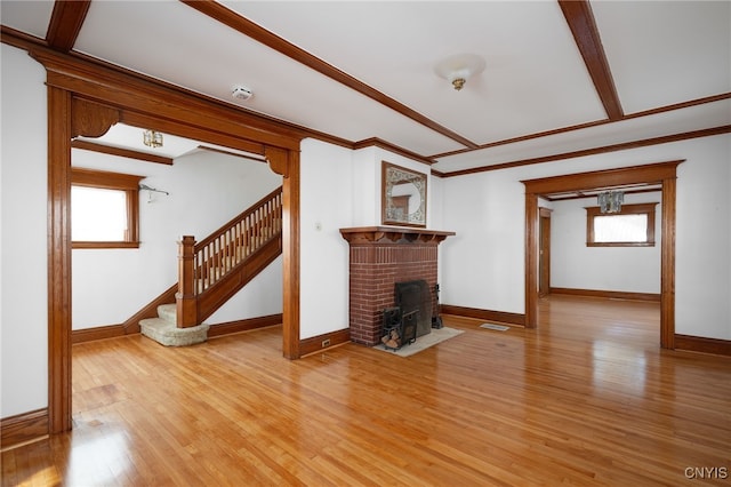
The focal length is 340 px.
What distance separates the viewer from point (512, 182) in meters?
5.65

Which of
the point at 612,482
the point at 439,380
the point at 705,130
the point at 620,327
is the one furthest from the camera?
the point at 620,327

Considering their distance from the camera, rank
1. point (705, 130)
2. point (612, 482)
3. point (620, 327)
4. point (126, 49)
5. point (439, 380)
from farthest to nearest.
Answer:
point (620, 327)
point (705, 130)
point (439, 380)
point (126, 49)
point (612, 482)

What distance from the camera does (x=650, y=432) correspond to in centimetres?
232

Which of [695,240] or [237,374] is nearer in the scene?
[237,374]

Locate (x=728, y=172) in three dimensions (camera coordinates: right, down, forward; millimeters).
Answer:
(4286, -844, 3992)

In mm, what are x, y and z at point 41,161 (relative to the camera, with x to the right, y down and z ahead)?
(-2176, -549, 2270)

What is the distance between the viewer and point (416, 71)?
266 cm

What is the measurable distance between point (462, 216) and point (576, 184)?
72.8 inches

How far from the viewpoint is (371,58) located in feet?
8.07

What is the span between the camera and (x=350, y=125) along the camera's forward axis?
385 centimetres

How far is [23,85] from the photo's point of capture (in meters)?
2.20

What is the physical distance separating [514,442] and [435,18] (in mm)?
2714

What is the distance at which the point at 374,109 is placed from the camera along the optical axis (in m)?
3.39

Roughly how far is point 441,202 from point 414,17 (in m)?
4.63

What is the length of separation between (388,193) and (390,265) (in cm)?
100

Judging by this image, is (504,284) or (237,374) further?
(504,284)

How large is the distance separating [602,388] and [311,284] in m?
3.11

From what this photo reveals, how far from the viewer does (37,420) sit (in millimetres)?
2240

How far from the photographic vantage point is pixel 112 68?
2.52 meters

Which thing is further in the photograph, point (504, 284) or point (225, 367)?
point (504, 284)

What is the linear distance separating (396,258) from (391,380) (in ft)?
6.19

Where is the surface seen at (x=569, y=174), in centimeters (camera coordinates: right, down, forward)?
(307, -104, 508)
